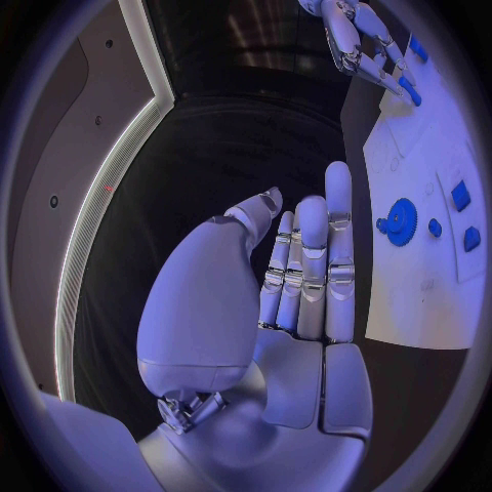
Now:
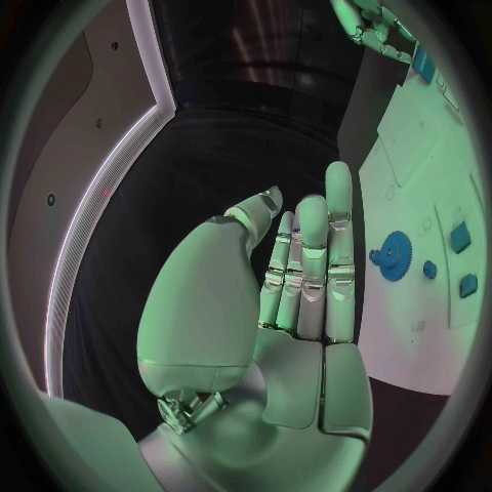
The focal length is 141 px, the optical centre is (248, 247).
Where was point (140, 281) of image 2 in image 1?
[149, 271]
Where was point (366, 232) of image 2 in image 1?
[372, 203]
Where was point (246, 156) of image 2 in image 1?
[248, 140]
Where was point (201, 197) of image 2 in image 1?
[205, 183]
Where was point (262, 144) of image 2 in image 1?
[264, 127]
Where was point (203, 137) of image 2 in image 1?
[204, 125]
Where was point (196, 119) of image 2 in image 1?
[195, 108]
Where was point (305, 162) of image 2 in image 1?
[308, 143]
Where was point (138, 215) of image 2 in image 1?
[143, 207]
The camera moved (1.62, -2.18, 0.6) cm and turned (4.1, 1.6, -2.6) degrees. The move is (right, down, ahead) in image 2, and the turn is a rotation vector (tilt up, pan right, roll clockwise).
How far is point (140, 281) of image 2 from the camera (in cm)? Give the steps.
Same point in image 1: (149, 271)
Lens distortion: too large to triangulate
Depth ≈ 61.9 cm
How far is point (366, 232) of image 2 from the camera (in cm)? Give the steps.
Same point in image 1: (372, 203)
Lens distortion: too large to triangulate
Depth ≈ 24.4 cm
